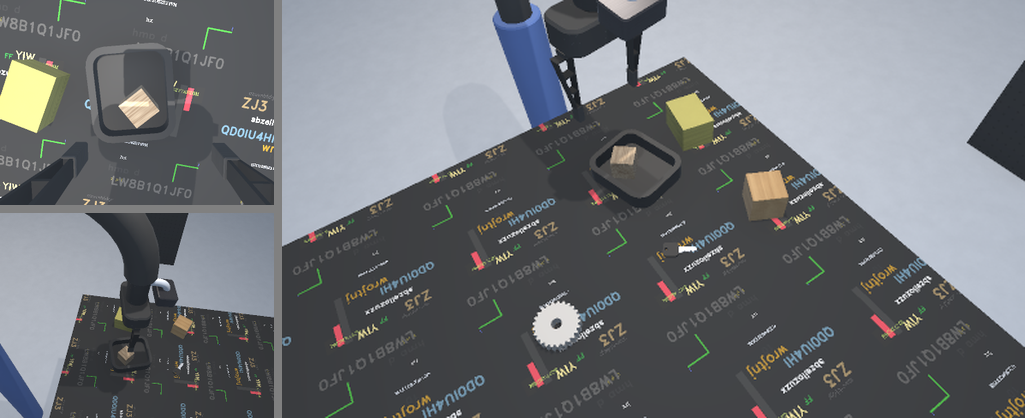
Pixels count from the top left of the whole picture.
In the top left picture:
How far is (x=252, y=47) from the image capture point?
0.817 feet

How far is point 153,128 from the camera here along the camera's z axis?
0.266 meters

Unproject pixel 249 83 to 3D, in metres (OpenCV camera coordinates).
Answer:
(0.135, -0.024, 0.258)

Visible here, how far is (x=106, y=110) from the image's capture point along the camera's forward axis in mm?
268

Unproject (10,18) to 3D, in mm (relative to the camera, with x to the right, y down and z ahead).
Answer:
(-146, -97, 252)

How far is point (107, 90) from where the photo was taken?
0.263 meters

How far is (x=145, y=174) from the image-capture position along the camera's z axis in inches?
11.30

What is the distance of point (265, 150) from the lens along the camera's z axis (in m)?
0.275

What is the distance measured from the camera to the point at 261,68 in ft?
0.833

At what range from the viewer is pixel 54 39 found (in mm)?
255

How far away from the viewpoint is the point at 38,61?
261mm

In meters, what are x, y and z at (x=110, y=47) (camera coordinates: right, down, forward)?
(-0.028, -0.059, 0.232)
